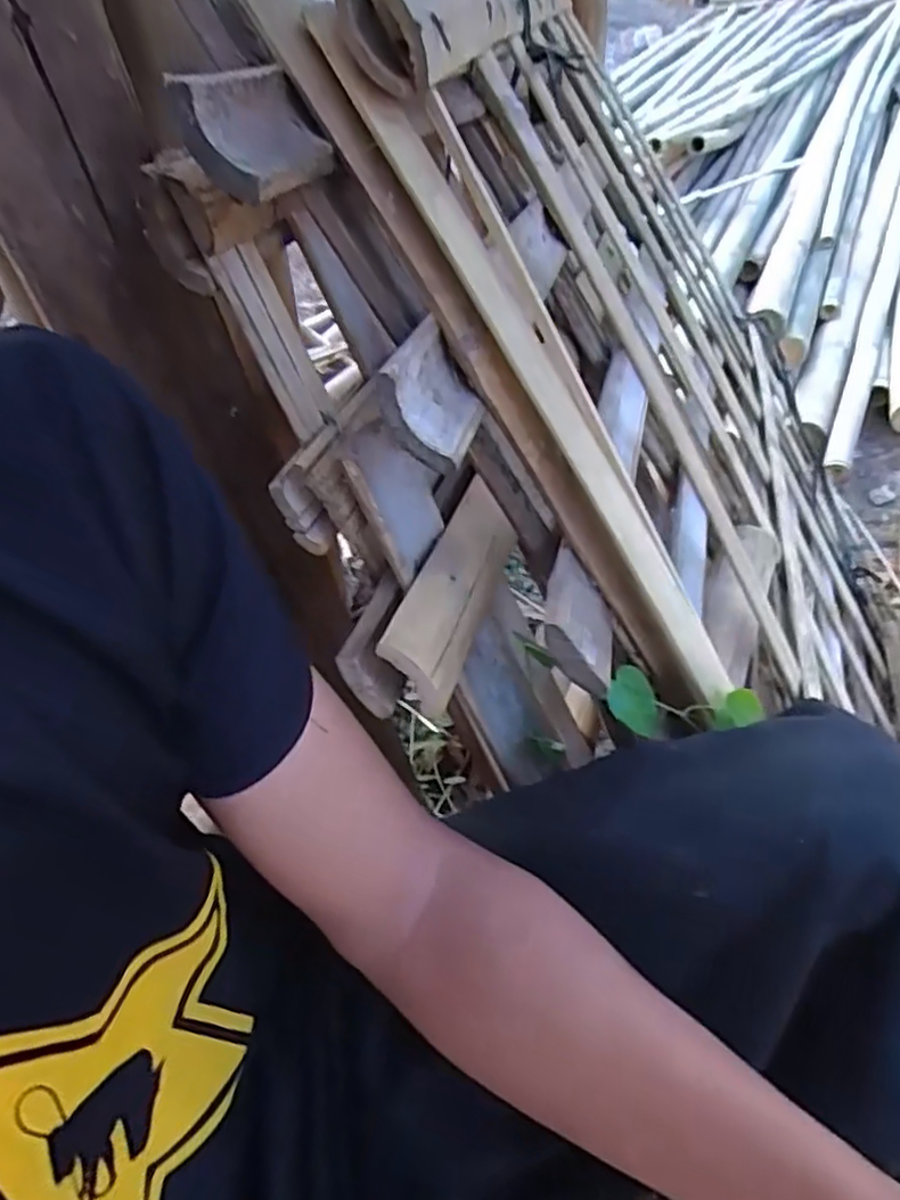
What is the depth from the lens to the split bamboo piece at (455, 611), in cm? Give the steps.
Edges: (493, 497), (410, 685)
Real size parallel to the image plane ≈ 11.0 cm
Size in pixels = sqrt((493 - 410)^2 + (685 - 497)^2) = 206 px
Focal length ≈ 740 px
Depth = focal length * real size / size in pixels = 740 * 11.0 / 206 = 39.5 cm
